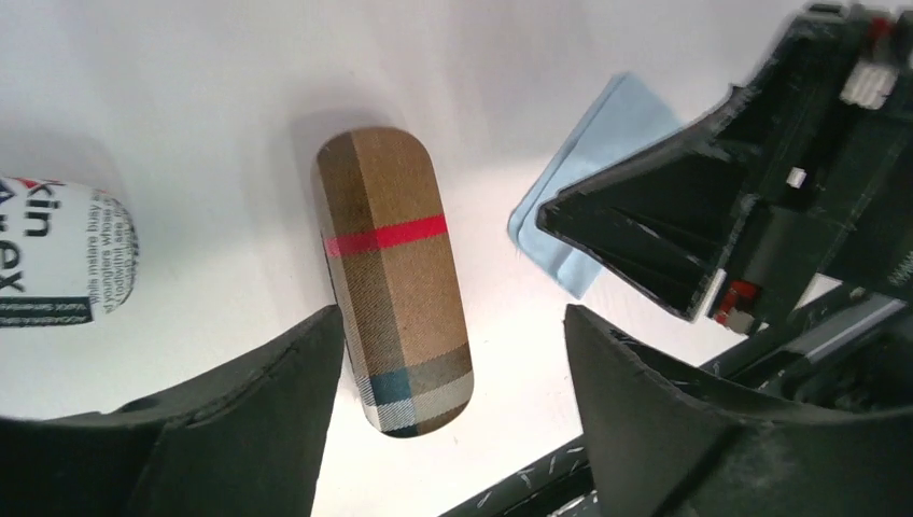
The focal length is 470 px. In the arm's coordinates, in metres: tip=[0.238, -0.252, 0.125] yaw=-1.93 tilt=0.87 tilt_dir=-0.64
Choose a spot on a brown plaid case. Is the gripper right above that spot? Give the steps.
Brown plaid case: pixel (381, 210)
Where the gripper would land: (404, 289)
Error right in the picture ≈ -0.011 m
Error up in the picture ≈ 0.038 m
Picture right, in the arm's axes = (cos(yaw), sin(yaw)) = (cos(-1.93), sin(-1.93)) = (-0.352, -0.936)
Picture up, in the arm's axes = (-sin(yaw), cos(yaw)) = (0.936, -0.352)
Move = error right × picture right + error up × picture up = -0.011 × (-0.352, -0.936) + 0.038 × (0.936, -0.352) = (0.039, -0.003) m
New position = tip + move = (0.238, -0.252) + (0.039, -0.003) = (0.277, -0.255) m
Distance to move = √(0.039² + (-0.003)²) = 0.039 m
Lined up (within 0.02 m)? 0.039 ≥ 0.02, so no
